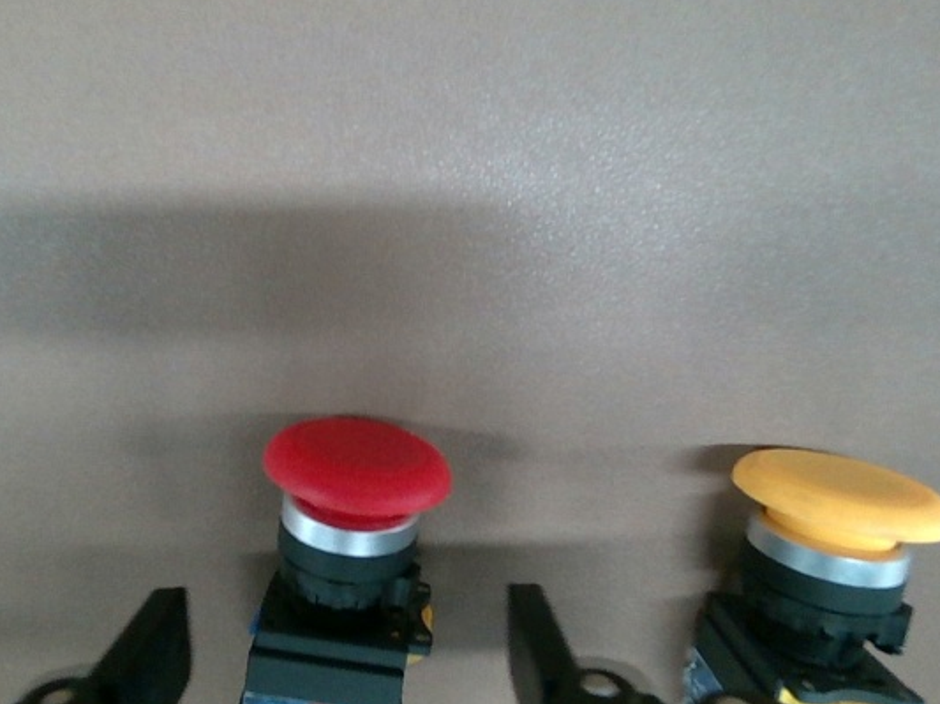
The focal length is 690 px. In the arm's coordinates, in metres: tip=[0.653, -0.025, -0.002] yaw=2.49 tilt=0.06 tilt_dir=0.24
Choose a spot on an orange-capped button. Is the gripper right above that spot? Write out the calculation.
Orange-capped button: at (833, 570)
Going straight down, the gripper lands at: (347, 609)
Error right in the picture: about 0.099 m
Error up in the picture: about 0.022 m
Picture right, in the arm's axes = (cos(yaw), sin(yaw)) = (cos(2.49), sin(2.49)) = (-0.795, 0.606)
Picture up, in the arm's axes = (-sin(yaw), cos(yaw)) = (-0.606, -0.795)
Move = error right * picture right + error up * picture up = 0.099 * (-0.795, 0.606) + 0.022 * (-0.606, -0.795) = (-0.092, 0.043) m
Goal = tip + move = (0.653, -0.025) + (-0.092, 0.043) = (0.561, 0.018) m
Distance to move = sqrt((-0.092)^2 + 0.043^2) = 0.102 m
Lined up (within 0.02 m)? 0.102 >= 0.02, so no
